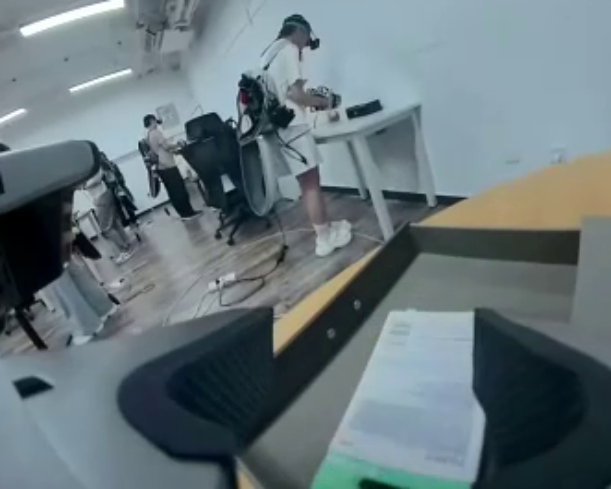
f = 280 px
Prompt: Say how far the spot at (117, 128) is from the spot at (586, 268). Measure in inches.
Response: Approximately 247.4 inches.

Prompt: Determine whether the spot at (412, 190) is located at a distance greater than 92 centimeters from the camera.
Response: Yes.

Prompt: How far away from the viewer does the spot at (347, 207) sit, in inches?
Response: Approximately 90.2 inches.

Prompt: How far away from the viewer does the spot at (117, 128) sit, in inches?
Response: Approximately 184.3 inches.

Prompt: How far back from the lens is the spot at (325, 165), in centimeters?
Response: Approximately 256.0 centimeters.

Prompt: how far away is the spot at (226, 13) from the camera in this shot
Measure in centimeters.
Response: Approximately 263.8 centimeters.

